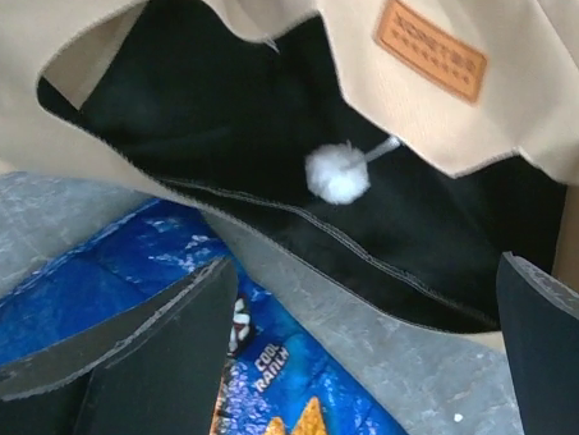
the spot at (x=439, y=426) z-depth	0.452 m
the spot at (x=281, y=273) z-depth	0.440 m
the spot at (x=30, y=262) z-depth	0.398 m
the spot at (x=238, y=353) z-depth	0.381 m
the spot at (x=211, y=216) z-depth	0.432 m
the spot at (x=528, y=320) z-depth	0.114 m
